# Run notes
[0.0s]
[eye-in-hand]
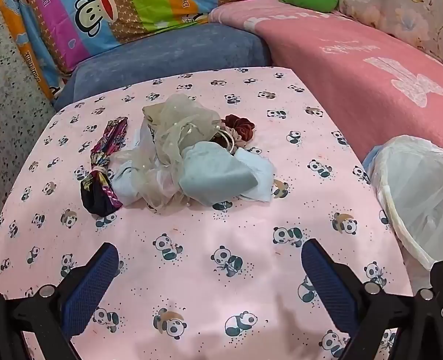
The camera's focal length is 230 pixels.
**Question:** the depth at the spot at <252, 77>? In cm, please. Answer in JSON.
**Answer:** {"result_cm": 48.3}

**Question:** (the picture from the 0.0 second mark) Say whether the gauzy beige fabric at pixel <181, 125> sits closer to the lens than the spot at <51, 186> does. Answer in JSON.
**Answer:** {"result": true}

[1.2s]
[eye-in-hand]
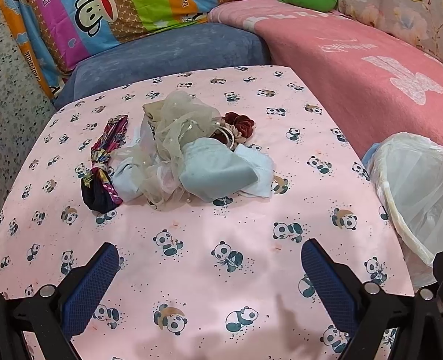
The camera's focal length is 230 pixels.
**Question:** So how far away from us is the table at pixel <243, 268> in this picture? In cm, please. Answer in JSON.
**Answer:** {"result_cm": 22.8}

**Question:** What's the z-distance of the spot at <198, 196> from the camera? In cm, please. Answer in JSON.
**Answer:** {"result_cm": 26.8}

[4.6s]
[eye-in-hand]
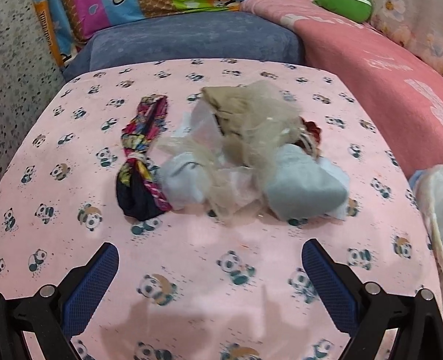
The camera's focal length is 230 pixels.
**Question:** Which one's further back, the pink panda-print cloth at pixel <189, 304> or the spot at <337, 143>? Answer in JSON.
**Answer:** {"result": "spot at <337, 143>"}

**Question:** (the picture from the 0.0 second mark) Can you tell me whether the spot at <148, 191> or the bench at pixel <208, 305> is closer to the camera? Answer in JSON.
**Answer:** {"result": "bench at pixel <208, 305>"}

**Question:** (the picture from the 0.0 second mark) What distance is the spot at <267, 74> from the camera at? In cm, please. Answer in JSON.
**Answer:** {"result_cm": 49.4}

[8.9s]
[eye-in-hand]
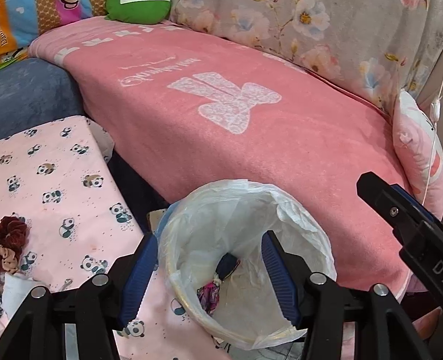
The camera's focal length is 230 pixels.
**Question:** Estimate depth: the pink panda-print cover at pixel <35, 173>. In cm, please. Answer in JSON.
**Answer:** {"result_cm": 29.5}

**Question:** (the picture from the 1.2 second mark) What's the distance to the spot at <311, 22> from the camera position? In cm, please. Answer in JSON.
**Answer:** {"result_cm": 67.3}

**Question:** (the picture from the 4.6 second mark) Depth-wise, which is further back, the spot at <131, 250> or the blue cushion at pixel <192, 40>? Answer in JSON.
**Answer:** {"result": "blue cushion at pixel <192, 40>"}

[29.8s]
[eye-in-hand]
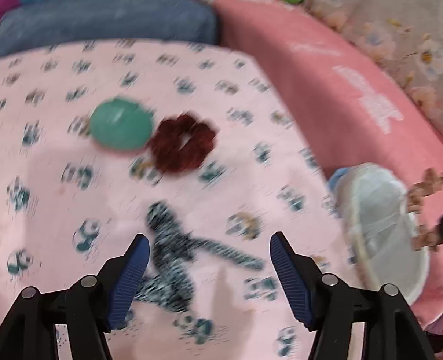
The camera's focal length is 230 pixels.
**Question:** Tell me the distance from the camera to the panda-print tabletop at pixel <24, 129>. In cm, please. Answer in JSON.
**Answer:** {"result_cm": 19.8}

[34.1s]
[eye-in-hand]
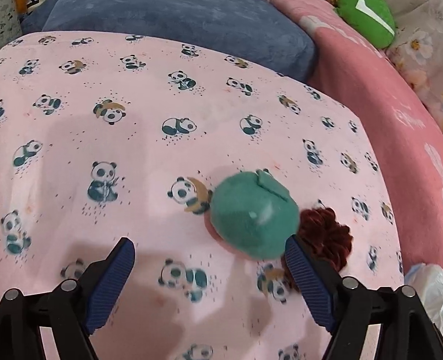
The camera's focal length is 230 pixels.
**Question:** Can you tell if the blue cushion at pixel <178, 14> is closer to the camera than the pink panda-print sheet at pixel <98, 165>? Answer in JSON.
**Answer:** {"result": false}

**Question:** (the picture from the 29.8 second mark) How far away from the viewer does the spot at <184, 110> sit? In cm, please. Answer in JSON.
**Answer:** {"result_cm": 29.0}

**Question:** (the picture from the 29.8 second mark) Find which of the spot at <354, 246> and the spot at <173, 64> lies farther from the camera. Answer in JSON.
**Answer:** {"result": "spot at <173, 64>"}

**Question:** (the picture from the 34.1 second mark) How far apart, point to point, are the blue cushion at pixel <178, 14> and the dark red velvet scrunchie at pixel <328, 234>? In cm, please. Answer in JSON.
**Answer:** {"result_cm": 46.1}

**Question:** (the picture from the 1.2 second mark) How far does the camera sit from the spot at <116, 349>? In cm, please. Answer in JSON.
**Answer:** {"result_cm": 17.1}

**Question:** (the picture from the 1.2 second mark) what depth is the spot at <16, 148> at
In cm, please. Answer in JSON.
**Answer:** {"result_cm": 50.9}

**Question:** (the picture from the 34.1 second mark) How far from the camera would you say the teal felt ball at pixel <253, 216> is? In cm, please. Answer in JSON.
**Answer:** {"result_cm": 15.3}

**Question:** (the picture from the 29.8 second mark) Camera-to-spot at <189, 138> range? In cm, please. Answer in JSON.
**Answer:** {"result_cm": 24.4}

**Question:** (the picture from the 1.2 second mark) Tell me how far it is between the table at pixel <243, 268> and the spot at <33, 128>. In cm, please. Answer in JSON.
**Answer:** {"result_cm": 85.3}

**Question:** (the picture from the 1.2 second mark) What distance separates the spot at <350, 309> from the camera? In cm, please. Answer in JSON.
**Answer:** {"result_cm": 6.3}

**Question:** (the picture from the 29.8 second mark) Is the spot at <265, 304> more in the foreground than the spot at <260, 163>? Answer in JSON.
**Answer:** {"result": true}

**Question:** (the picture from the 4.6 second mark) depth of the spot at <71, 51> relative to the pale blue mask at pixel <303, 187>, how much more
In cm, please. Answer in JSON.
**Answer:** {"result_cm": 48.9}

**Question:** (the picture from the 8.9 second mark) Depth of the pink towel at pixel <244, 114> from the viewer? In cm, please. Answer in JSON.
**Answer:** {"result_cm": 47.7}

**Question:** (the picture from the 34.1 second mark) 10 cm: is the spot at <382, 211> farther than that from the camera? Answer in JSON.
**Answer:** {"result": true}

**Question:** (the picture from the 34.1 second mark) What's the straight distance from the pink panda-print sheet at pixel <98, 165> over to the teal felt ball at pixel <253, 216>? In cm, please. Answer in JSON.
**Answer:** {"result_cm": 12.9}

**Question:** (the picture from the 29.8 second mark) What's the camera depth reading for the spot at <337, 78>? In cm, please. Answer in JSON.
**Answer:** {"result_cm": 43.8}

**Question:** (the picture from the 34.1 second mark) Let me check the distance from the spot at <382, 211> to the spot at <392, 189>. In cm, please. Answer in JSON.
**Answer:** {"result_cm": 20.6}

